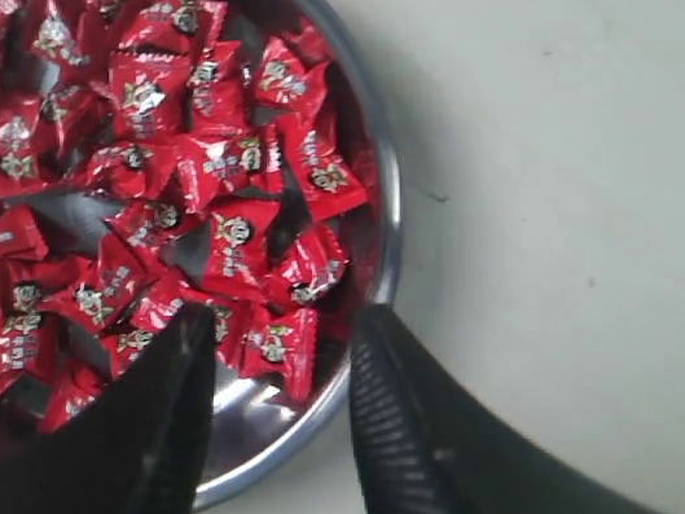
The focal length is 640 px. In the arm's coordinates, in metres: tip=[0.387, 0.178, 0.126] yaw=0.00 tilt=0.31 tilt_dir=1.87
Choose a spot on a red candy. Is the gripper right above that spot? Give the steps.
Red candy: at (279, 342)
Where the gripper would land: (311, 245)
Error right in the picture ≈ -0.010 m
Error up in the picture ≈ -0.035 m
Picture right, in the arm's axes = (cos(yaw), sin(yaw)) = (cos(0.00), sin(0.00)) = (1.000, 0.000)
Picture up, in the arm's axes = (-sin(yaw), cos(yaw)) = (0.000, 1.000)
Move = error right × picture right + error up × picture up = -0.010 × (1.000, 0.000) + (-0.035) × (0.000, 1.000) = (-0.010, -0.035) m
Goal = tip + move = (0.387, 0.178) + (-0.010, -0.035) = (0.377, 0.143) m
Length of the move = √((-0.010)² + (-0.035)²) = 0.036 m
Lined up (within 0.02 m)? 0.036 ≥ 0.02, so no
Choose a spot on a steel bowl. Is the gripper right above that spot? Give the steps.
Steel bowl: at (260, 429)
Where the gripper would land: (311, 245)
Error right in the picture ≈ -0.017 m
Error up in the picture ≈ -0.071 m
Picture right, in the arm's axes = (cos(yaw), sin(yaw)) = (cos(0.00), sin(0.00)) = (1.000, 0.000)
Picture up, in the arm's axes = (-sin(yaw), cos(yaw)) = (0.000, 1.000)
Move = error right × picture right + error up × picture up = -0.017 × (1.000, 0.000) + (-0.071) × (0.000, 1.000) = (-0.017, -0.071) m
Goal = tip + move = (0.387, 0.178) + (-0.017, -0.071) = (0.370, 0.107) m
Length of the move = √((-0.017)² + (-0.071)²) = 0.073 m
Lined up (within 0.02 m)? 0.073 ≥ 0.02, so no
